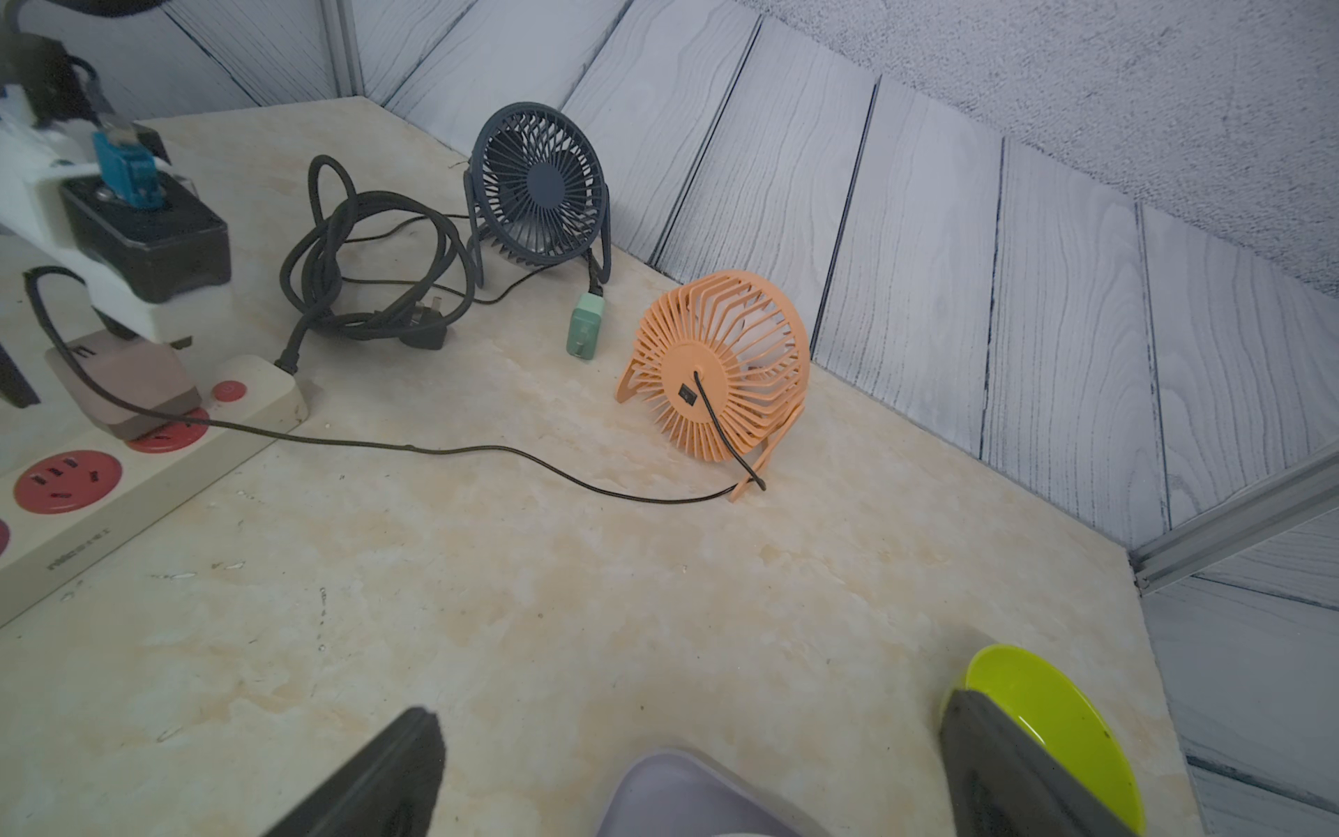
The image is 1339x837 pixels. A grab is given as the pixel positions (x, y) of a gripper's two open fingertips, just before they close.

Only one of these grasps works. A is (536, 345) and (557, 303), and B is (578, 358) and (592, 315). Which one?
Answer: B

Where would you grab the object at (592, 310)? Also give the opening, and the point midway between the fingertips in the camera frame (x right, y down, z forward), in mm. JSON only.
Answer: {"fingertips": [[561, 328], [608, 343]], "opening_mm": 45, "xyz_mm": [-74, -97, 442]}

